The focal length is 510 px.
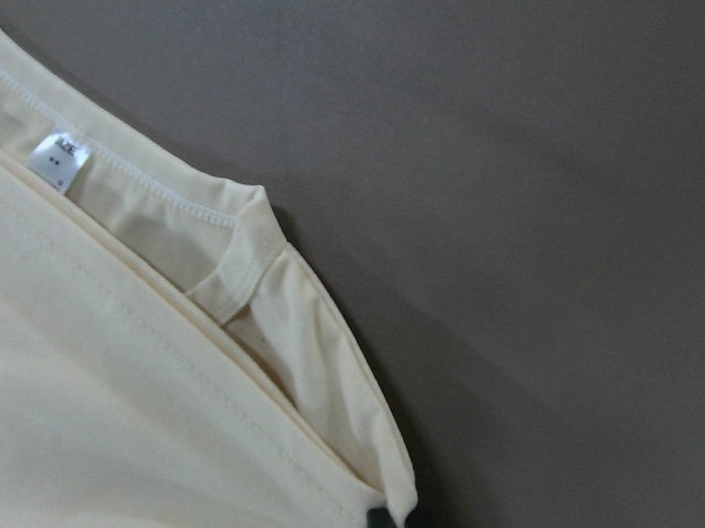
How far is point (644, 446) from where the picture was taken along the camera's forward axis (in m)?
0.162

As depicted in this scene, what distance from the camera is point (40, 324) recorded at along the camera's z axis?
0.645 ft

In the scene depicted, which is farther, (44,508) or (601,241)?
(44,508)

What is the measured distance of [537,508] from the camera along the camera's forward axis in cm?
16.9

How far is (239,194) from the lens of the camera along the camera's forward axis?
0.184 m

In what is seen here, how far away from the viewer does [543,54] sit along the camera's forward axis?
0.530 feet

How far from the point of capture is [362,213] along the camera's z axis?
179mm

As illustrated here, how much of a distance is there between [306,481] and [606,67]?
0.161 metres

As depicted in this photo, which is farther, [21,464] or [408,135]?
[21,464]

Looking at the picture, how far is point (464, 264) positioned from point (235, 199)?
0.276 feet

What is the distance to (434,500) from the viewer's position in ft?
0.574

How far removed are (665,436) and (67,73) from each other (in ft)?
0.825

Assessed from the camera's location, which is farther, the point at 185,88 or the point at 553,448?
the point at 185,88

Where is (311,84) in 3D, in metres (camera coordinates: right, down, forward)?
(-0.015, -0.063, 0.181)

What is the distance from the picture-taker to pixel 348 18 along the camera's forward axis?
176 mm

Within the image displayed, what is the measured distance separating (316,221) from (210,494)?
10.2 centimetres

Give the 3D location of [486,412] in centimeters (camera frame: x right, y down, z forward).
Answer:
(4.5, 5.0, 17.2)
